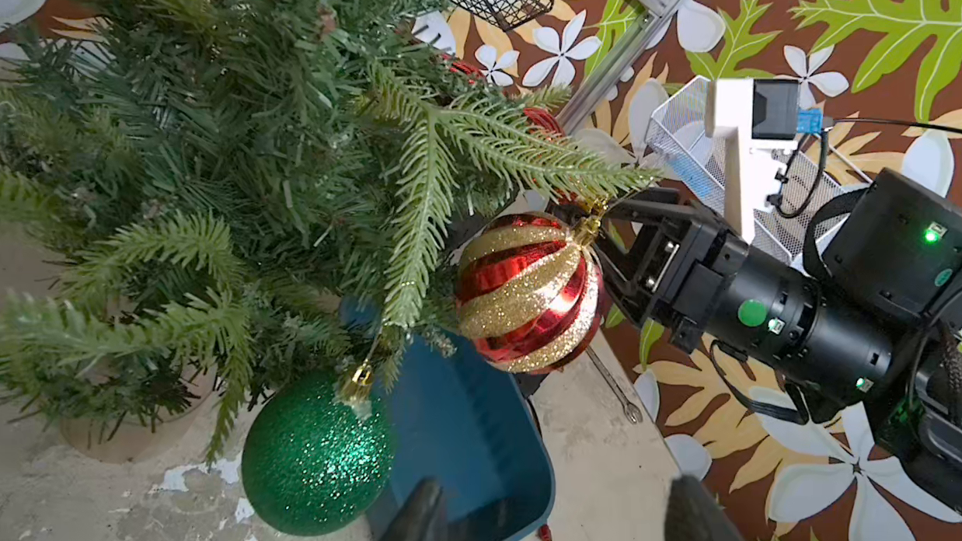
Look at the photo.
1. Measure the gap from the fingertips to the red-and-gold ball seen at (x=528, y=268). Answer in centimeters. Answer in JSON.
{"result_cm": 14.2}
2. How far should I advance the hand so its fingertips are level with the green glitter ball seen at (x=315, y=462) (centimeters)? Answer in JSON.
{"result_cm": 6.8}
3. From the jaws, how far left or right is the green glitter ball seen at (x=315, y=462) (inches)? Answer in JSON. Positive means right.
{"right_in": -3.5}
